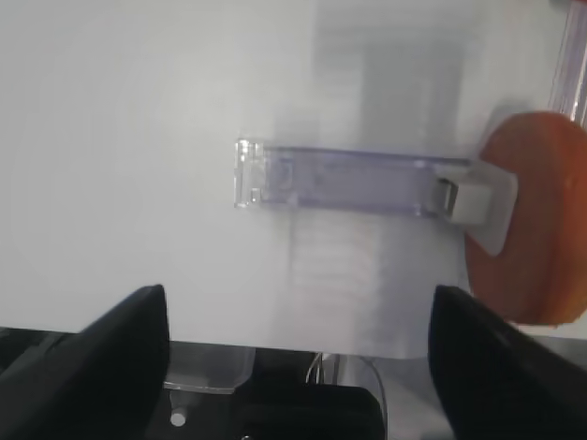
For this image, determine the depth of point (111, 159). (in centimetres) Round it.

26 centimetres

Tell me how far it is between point (502, 80) and point (274, 75). (in centimetres) Round it.

12 centimetres

I want to know how far point (229, 216) is from the camera. (in centimetres) Round it.

27 centimetres

Guess how far point (274, 75) is from the lens. (in centimetres) Round it.

24 centimetres

Range to point (304, 367), in centimetres? Round it.

31 centimetres

Camera-to-point (502, 80) range, in centimetres? Round it.

24 centimetres

From the camera's point of view, is point (26, 242) more than 10 centimetres away? Write 1 for yes and 0 for no.

1

